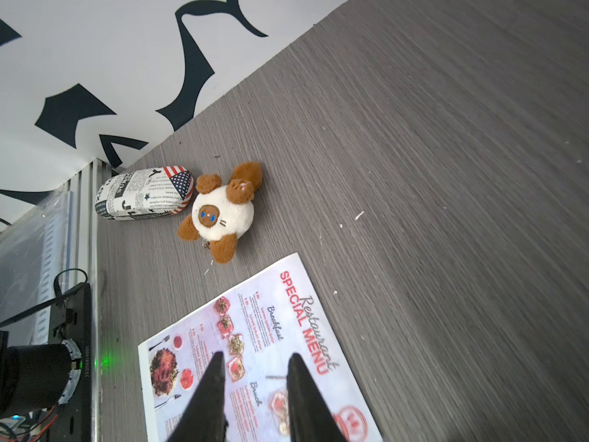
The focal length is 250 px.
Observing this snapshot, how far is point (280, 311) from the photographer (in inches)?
8.76

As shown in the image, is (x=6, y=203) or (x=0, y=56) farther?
(x=6, y=203)

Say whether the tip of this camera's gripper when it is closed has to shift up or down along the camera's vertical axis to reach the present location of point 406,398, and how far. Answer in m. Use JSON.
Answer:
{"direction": "down", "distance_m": 0.062}

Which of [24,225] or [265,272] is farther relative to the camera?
[24,225]

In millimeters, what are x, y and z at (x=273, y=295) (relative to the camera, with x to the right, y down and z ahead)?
(-22, 65, 229)

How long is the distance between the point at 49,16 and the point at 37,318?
36.8 cm

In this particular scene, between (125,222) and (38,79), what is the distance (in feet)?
0.69

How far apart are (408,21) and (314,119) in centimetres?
13.8

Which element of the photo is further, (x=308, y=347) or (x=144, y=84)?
(x=144, y=84)

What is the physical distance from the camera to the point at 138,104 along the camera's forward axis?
0.37m

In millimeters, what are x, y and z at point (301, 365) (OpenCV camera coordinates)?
(2, 46, 85)

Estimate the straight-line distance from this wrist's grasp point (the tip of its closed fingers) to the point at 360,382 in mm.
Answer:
126

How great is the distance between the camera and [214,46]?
35.4 centimetres

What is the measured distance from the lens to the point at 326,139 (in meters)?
0.27

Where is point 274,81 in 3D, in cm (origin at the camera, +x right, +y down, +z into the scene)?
(-3.0, -17.2, 32.8)

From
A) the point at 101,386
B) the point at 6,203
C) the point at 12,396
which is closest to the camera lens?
the point at 12,396

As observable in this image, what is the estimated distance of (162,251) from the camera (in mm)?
292

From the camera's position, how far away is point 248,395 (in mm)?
208

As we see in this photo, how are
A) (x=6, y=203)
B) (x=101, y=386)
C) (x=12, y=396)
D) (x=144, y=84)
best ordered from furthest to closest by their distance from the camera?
(x=6, y=203)
(x=144, y=84)
(x=101, y=386)
(x=12, y=396)

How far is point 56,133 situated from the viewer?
35.1cm

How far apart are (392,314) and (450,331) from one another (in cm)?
3.6

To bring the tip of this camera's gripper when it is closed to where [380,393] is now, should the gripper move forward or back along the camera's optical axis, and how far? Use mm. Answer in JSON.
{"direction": "forward", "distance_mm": 89}

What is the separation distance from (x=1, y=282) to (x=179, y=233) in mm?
435

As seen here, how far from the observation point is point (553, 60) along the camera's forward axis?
0.23 meters

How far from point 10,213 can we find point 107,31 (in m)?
0.40

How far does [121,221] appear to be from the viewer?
1.099 feet

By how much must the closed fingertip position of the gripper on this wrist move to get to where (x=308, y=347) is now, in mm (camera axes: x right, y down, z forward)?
(22, 46, 112)
